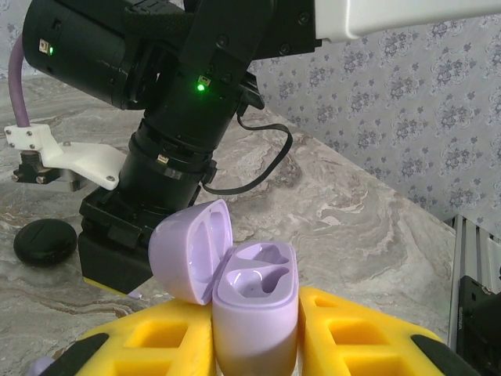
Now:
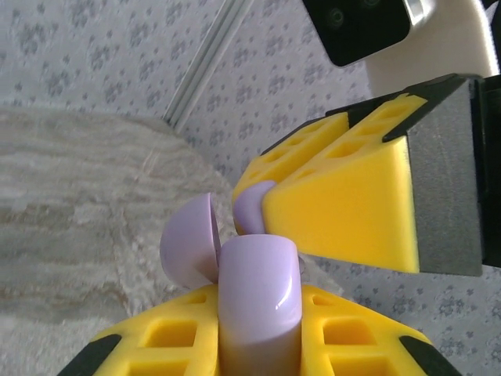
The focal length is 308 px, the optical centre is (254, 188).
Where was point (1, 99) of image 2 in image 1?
hidden
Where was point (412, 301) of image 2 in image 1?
[469, 192]
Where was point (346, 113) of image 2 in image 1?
moved
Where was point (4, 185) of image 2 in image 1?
[83, 135]
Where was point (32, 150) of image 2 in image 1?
[95, 105]
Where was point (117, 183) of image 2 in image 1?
hidden
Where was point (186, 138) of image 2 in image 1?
hidden
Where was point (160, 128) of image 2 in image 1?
hidden
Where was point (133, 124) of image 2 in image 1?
hidden
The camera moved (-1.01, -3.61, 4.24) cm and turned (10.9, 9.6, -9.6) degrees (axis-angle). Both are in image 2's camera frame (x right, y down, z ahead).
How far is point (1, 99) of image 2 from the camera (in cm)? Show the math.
In image 1: hidden, so can't triangulate
Depth ≈ 48.2 cm
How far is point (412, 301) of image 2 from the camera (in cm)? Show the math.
In image 1: (469, 192)
Lens distortion: small
Corrected for the turn = (469, 192) rotated by (-10.9, -9.6, 9.6) degrees = (397, 278)
Parallax in y = 278 - 301 = -23 px
Pixels from centre = 278 - 188 = 90 px
Depth = (focal length × move down - pixels from centre × move ahead) / parallax = (308 × (-3.61) - 90 × 4.24) / (-23) = (-1111.88 - 381.6) / (-23) = -1493.48 / (-23) = 64.9 cm
